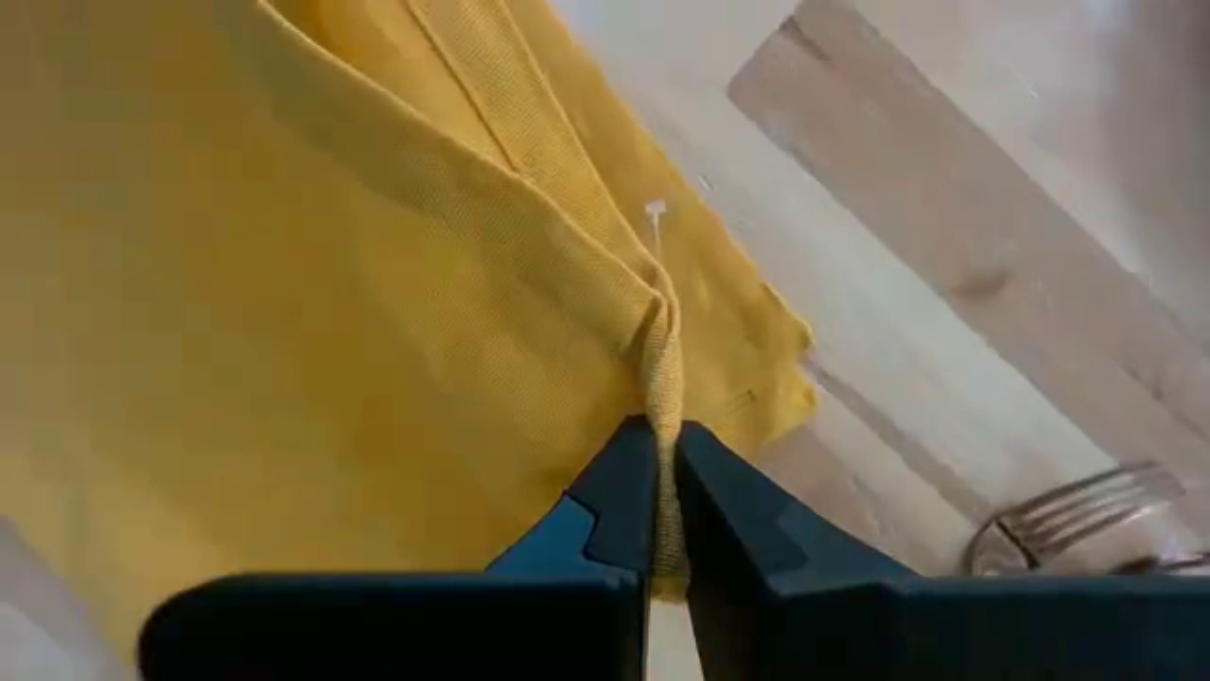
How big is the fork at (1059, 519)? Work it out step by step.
Physical span ≈ 6.9 cm
Opposite edges: (966, 566), (1164, 467)
Span in pixels = sqrt((1164 - 966)^2 + (566 - 467)^2) = 221 px
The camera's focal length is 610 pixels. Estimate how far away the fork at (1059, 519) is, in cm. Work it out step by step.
Distance = focal length * physical span / span in pixels = 610 * 6.9 / 221 = 19.0 cm
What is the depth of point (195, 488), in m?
0.185
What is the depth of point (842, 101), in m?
0.179
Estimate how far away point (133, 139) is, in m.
0.165
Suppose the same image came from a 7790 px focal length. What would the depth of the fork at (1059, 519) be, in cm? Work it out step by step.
Distance = focal length * physical span / span in pixels = 7790 * 6.9 / 221 = 243.2 cm
